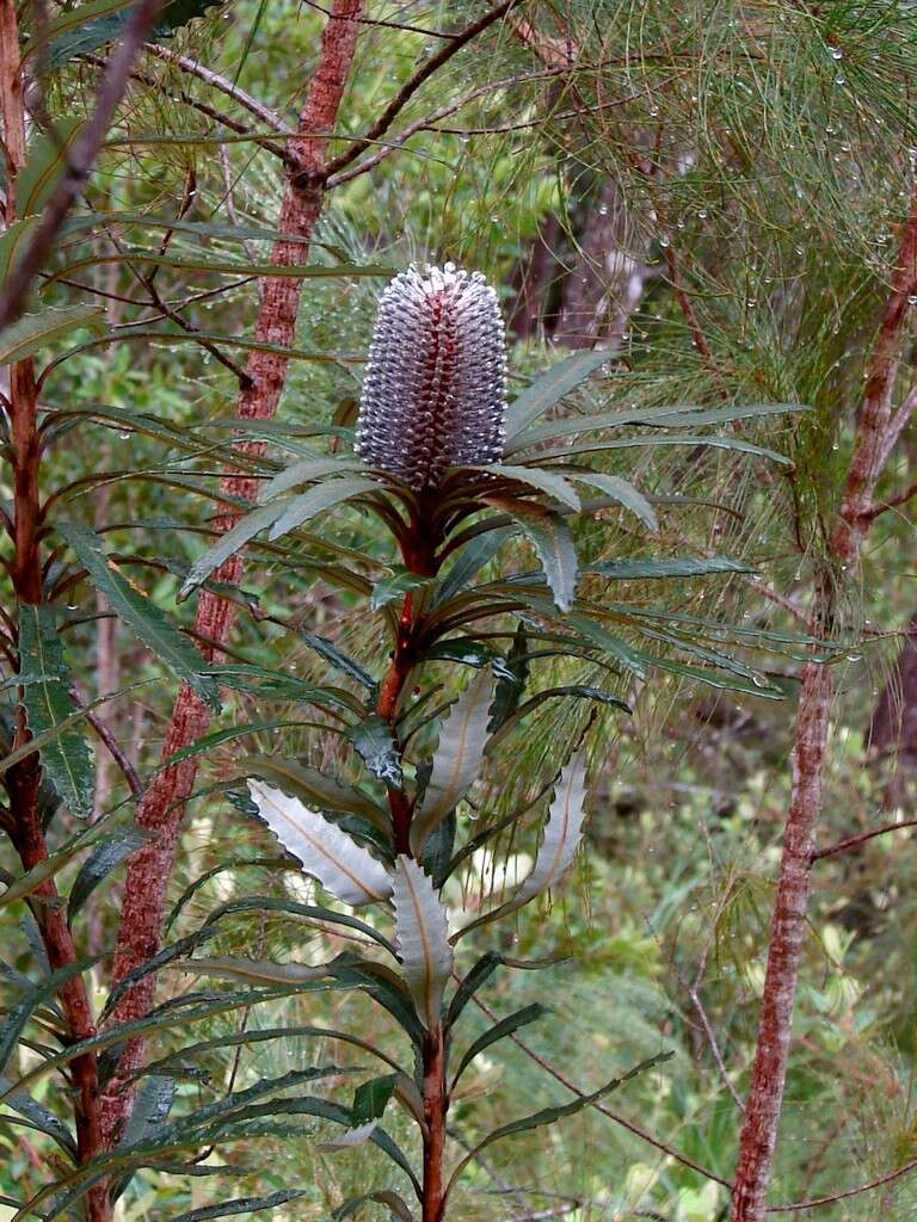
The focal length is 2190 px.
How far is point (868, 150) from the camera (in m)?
1.460
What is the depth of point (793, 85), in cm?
138.9
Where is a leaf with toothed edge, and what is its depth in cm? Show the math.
Location: (141, 613)
Opposite edges: (60, 523), (219, 707)
Apparent size = √((219 − 60)² + (707 − 523)²) = 243 px
Actual size ≈ 12.6 cm
Depth = focal length × actual size / apparent size = 2190 × 12.6 / 243 = 113.6 cm
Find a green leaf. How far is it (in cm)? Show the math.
Location: (220, 265)
Opposite edges: (54, 272), (389, 270)
Apparent size = √((389 − 54)² + (272 − 270)²) = 335 px
Actual size ≈ 18.2 cm
Depth = focal length × actual size / apparent size = 2190 × 18.2 / 335 = 119.0 cm
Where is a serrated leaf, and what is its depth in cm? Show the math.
Location: (651, 418)
Opposite edges: (516, 440), (807, 408)
Apparent size = √((807 − 516)² + (440 − 408)²) = 293 px
Actual size ≈ 15.5 cm
Depth = focal length × actual size / apparent size = 2190 × 15.5 / 293 = 115.9 cm
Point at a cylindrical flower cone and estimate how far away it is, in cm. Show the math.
Location: (435, 377)
Opposite edges: (419, 491), (449, 263)
Apparent size = √((449 − 419)² + (491 − 263)²) = 230 px
Actual size ≈ 12.0 cm
Depth = focal length × actual size / apparent size = 2190 × 12.0 / 230 = 114.3 cm
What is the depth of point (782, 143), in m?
1.380
